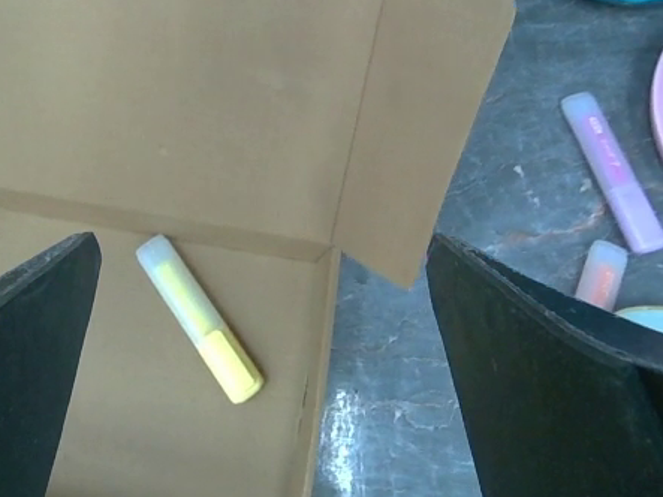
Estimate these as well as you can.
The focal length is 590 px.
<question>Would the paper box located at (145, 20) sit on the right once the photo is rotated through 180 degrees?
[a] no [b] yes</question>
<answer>[b] yes</answer>
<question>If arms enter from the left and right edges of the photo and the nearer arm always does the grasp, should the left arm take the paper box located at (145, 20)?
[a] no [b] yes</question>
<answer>[b] yes</answer>
